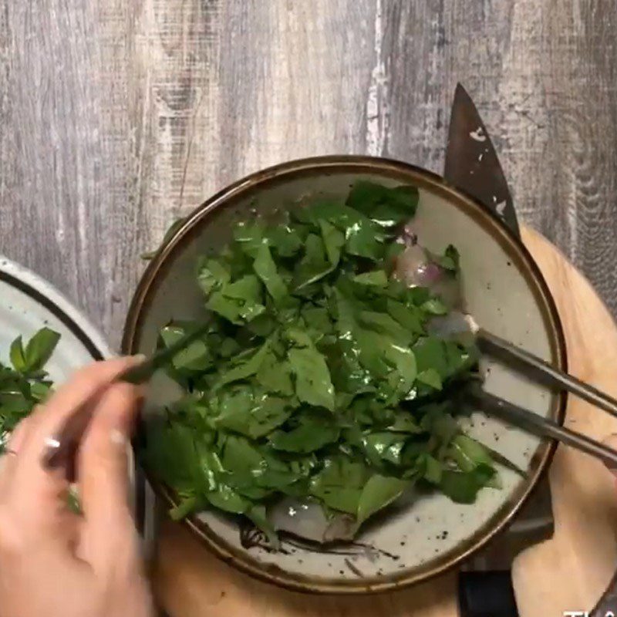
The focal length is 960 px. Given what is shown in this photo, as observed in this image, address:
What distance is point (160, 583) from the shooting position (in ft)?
2.70

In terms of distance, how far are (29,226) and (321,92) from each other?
1.08 ft

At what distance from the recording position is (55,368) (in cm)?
90

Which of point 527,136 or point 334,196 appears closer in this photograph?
point 334,196

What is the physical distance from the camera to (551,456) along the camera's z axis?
0.76 metres

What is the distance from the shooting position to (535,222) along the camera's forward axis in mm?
999

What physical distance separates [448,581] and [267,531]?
18 centimetres

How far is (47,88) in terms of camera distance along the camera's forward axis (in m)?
1.00

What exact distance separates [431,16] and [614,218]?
0.29 m

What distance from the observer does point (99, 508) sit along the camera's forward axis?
0.70 metres

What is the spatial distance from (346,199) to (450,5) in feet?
1.14

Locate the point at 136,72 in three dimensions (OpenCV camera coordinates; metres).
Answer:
(-0.18, -0.24, 1.00)

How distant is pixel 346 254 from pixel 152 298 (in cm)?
16

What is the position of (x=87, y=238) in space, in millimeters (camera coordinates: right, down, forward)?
(-225, -71, 982)

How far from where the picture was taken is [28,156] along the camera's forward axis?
988mm

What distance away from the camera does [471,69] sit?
39.9 inches

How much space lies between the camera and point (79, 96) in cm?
100

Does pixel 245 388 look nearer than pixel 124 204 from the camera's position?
Yes

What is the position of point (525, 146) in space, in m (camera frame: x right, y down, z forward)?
(0.23, -0.17, 1.00)

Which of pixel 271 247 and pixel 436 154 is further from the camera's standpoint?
pixel 436 154

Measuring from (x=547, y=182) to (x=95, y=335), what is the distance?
0.49 meters
